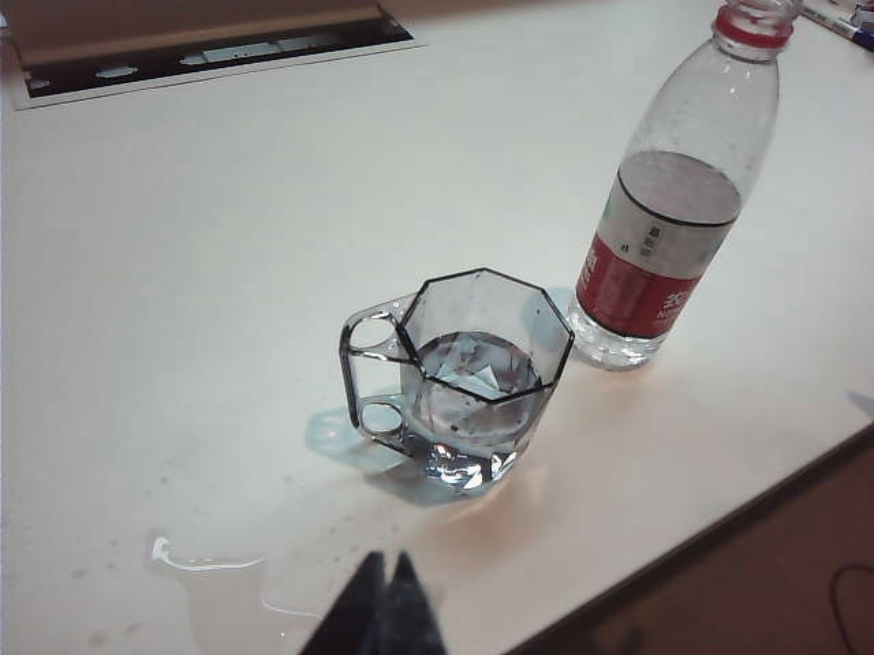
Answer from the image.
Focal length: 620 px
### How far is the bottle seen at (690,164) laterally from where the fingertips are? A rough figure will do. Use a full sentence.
For the fingers to line up with the bottle seen at (690,164), the hand should shift 13 centimetres right.

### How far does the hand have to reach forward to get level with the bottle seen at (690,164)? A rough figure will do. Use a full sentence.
Only counting the approach direction, the bottle seen at (690,164) is forward of the fingertip plane by 25 centimetres.

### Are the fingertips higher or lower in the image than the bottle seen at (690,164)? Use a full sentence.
In the image, the fingertips appear lower than the bottle seen at (690,164).

